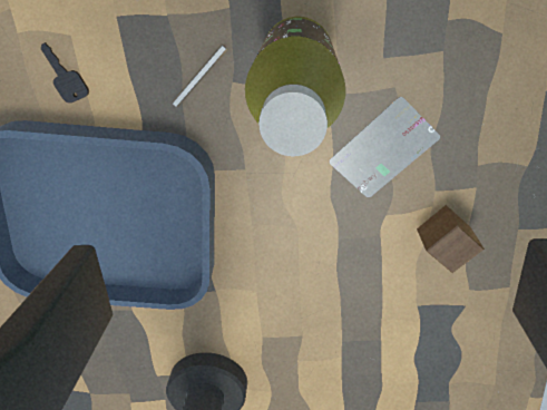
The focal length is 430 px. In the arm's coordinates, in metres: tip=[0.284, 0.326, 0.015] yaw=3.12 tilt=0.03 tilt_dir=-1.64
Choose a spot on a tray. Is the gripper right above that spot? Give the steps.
Tray: pixel (98, 207)
Where the gripper would land: (307, 130)
Gap right in the image ≈ -0.198 m
Gap up in the image ≈ -0.137 m
Image right, in the arm's axes = (cos(yaw), sin(yaw)) = (cos(3.12), sin(3.12)) = (-1.000, 0.022)
Image up, in the arm's axes = (-sin(yaw), cos(yaw)) = (-0.022, -1.000)
Move = gap right × image right + gap up × image up = -0.198 × (-1.000, 0.022) + (-0.137) × (-0.022, -1.000) = (0.201, 0.133) m
New position = tip + move = (0.284, 0.326) + (0.201, 0.133) = (0.485, 0.459) m
Length of the move = √(0.201² + 0.133²) = 0.241 m
Lined up (within 0.02 m)? 0.241 ≥ 0.02, so no
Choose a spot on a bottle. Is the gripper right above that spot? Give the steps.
Bottle: pixel (294, 104)
Where the gripper would land: (307, 130)
Gap right in the image ≈ -0.005 m
Gap up in the image ≈ 0.013 m
Image right, in the arm's axes = (cos(yaw), sin(yaw)) = (cos(3.12), sin(3.12)) = (-1.000, 0.022)
Image up, in the arm's axes = (-sin(yaw), cos(yaw)) = (-0.022, -1.000)
Move = gap right × image right + gap up × image up = -0.005 × (-1.000, 0.022) + 0.013 × (-0.022, -1.000) = (0.005, -0.013) m
New position = tip + move = (0.284, 0.326) + (0.005, -0.013) = (0.289, 0.313) m
Length of the move = √(0.005² + (-0.013)²) = 0.014 m
Lined up (within 0.02 m)? 0.014 < 0.02, so yes
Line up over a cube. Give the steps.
Cube: pixel (449, 238)
Where the gripper would land: (307, 130)
Gap right in the image ≈ 0.122 m
Gap up in the image ≈ -0.154 m
Image right, in the arm's axes = (cos(yaw), sin(yaw)) = (cos(3.12), sin(3.12)) = (-1.000, 0.022)
Image up, in the arm's axes = (-sin(yaw), cos(yaw)) = (-0.022, -1.000)
Move = gap right × image right + gap up × image up = 0.122 × (-1.000, 0.022) + (-0.154) × (-0.022, -1.000) = (-0.119, 0.157) m
New position = tip + move = (0.284, 0.326) + (-0.119, 0.157) = (0.165, 0.483) m
Length of the move = √((-0.119)² + 0.157²) = 0.197 m
Lined up before moving (within 0.02 m)? 0.197 ≥ 0.02, so no
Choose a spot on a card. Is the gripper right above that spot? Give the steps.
Card: pixel (384, 147)
Where the gripper would land: (307, 130)
Gap right in the image ≈ 0.069 m
Gap up in the image ≈ -0.083 m
Image right, in the arm's axes = (cos(yaw), sin(yaw)) = (cos(3.12), sin(3.12)) = (-1.000, 0.022)
Image up, in the arm's axes = (-sin(yaw), cos(yaw)) = (-0.022, -1.000)
Move = gap right × image right + gap up × image up = 0.069 × (-1.000, 0.022) + (-0.083) × (-0.022, -1.000) = (-0.067, 0.085) m
New position = tip + move = (0.284, 0.326) + (-0.067, 0.085) = (0.217, 0.411) m
Length of the move = √((-0.067)² + 0.085²) = 0.108 m
Lined up (within 0.02 m)? 0.108 ≥ 0.02, so no
